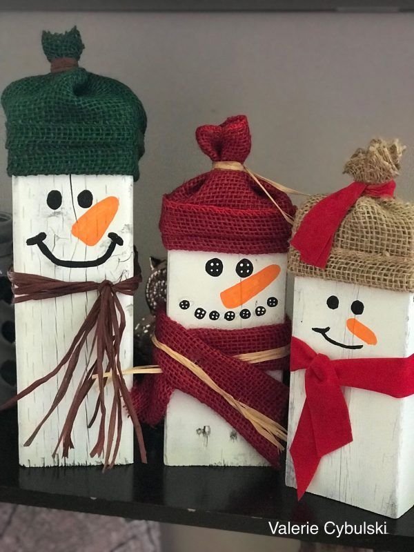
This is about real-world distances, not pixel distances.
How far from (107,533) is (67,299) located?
36cm

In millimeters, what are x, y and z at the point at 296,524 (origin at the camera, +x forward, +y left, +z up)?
(592, -88, -244)

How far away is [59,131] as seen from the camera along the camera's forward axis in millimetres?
608

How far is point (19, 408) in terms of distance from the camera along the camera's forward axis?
0.66 m

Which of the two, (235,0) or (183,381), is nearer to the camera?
(183,381)

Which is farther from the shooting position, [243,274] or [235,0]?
[235,0]

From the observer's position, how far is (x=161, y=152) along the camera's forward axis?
0.87 meters

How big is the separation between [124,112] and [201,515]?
416mm

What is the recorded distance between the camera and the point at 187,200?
2.11 ft

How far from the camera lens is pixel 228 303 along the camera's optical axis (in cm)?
65

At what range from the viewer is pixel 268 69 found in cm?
83

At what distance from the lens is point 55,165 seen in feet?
2.00

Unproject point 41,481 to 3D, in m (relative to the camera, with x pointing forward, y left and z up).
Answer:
(0.64, 0.18, -0.22)

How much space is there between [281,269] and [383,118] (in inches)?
12.1

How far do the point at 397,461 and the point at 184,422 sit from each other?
227 mm

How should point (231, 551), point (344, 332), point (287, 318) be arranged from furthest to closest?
point (231, 551)
point (287, 318)
point (344, 332)

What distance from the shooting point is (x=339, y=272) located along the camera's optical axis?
584mm

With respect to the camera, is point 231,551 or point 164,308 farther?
point 231,551

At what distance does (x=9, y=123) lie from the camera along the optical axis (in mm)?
612

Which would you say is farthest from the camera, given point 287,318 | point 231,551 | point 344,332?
point 231,551

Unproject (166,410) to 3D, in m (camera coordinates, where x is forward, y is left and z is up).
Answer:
(0.67, 0.04, -0.15)

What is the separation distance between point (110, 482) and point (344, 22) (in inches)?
25.7

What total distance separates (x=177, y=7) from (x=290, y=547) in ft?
2.63
